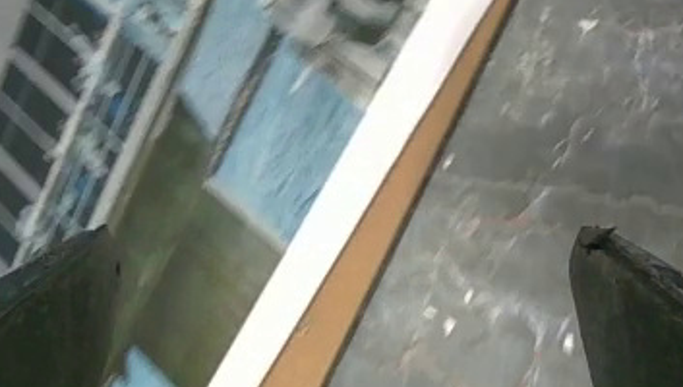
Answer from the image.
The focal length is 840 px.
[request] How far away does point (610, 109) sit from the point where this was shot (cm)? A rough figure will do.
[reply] Approx. 19 centimeters.
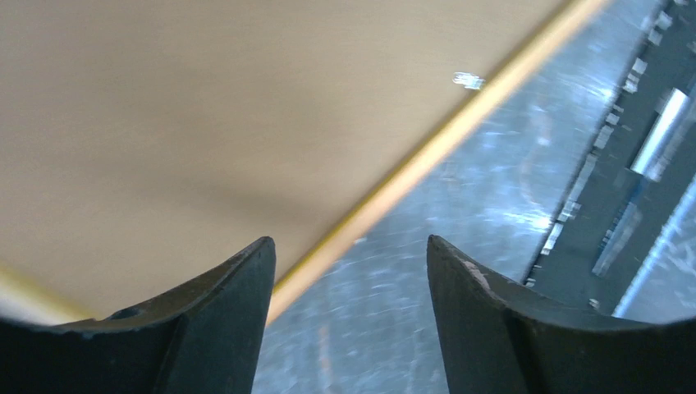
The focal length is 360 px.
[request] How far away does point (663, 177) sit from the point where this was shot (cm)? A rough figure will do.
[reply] Approx. 31 centimeters.
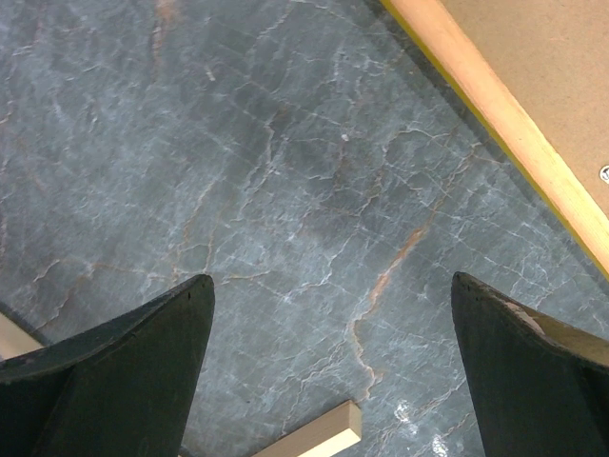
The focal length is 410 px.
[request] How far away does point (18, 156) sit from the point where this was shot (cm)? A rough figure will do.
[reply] Approx. 23 centimeters.
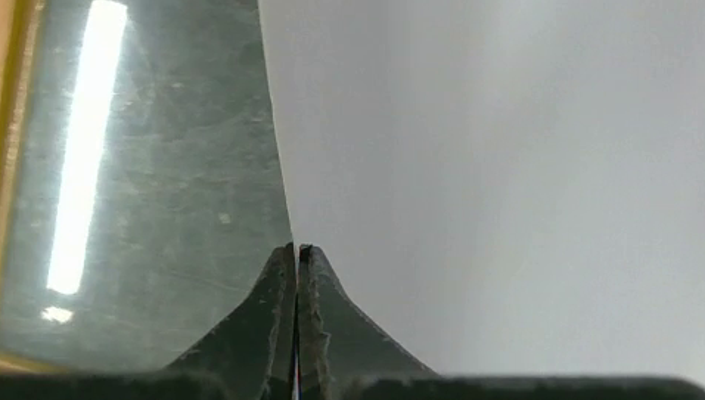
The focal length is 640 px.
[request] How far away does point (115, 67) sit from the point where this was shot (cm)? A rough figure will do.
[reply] Approx. 28 centimeters.
